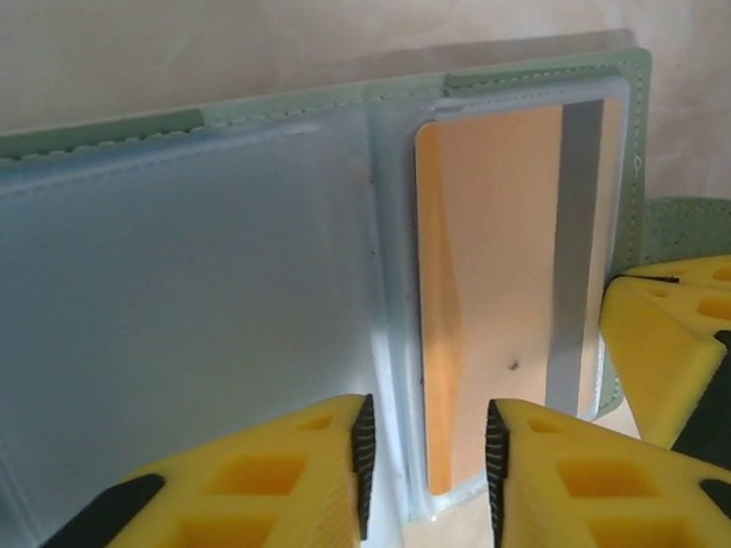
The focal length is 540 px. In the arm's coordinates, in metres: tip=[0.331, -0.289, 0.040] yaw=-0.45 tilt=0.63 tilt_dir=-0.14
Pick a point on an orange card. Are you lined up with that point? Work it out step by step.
Orange card: at (491, 304)
Where the gripper would land if lowered straight down: (381, 376)
Offset right in the picture ≈ 0.026 m
Offset up in the picture ≈ 0.011 m
Picture right, in the arm's axes = (cos(yaw), sin(yaw)) = (cos(-0.45), sin(-0.45)) = (0.900, -0.435)
Picture up, in the arm's axes = (-sin(yaw), cos(yaw)) = (0.435, 0.900)
Move = offset right × picture right + offset up × picture up = 0.026 × (0.900, -0.435) + 0.011 × (0.435, 0.900) = (0.028, -0.001) m
Target = tip + move = (0.331, -0.289) + (0.028, -0.001) = (0.359, -0.290) m
Distance to move = √(0.028² + (-0.001)²) = 0.028 m
Lined up (within 0.02 m)? 0.028 ≥ 0.02, so no
